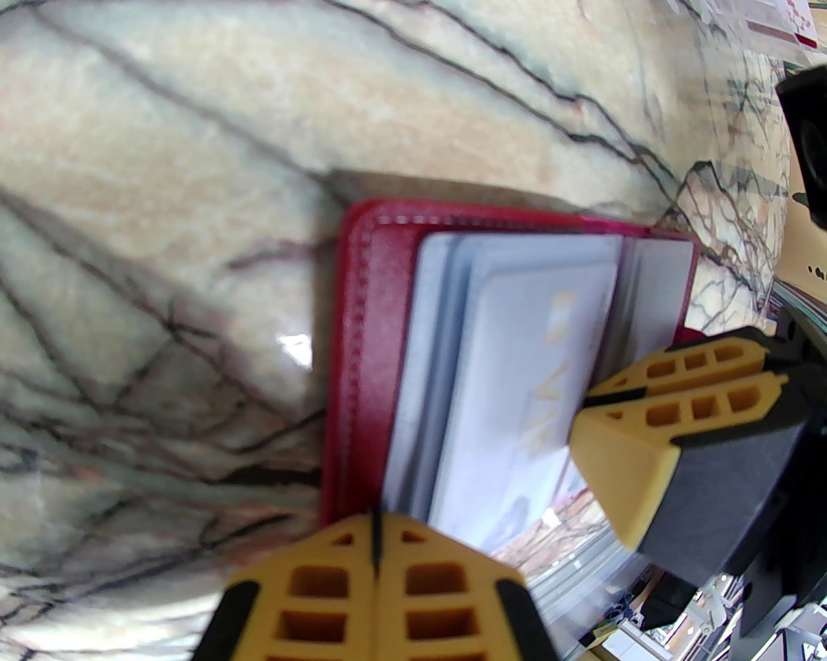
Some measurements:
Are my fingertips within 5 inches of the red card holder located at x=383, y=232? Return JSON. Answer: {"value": true}
